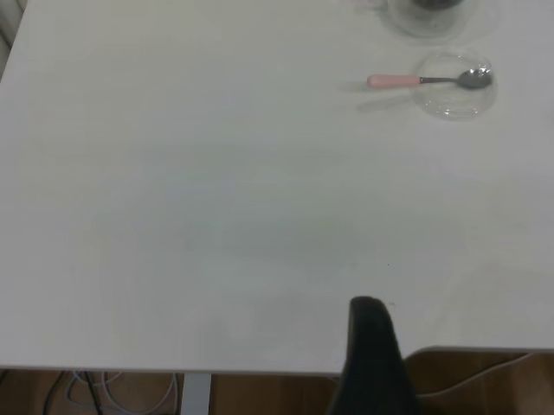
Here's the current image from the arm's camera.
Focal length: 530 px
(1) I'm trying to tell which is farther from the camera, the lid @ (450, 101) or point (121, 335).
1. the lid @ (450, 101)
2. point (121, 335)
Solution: 1. the lid @ (450, 101)
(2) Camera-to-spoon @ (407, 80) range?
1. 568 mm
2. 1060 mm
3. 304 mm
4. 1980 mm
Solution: 1. 568 mm
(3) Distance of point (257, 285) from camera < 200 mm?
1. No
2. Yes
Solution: 1. No
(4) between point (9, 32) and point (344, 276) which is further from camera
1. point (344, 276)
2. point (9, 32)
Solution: 2. point (9, 32)
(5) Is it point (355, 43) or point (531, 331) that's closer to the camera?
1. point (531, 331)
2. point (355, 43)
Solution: 1. point (531, 331)
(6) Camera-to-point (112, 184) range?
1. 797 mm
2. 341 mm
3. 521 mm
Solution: 3. 521 mm
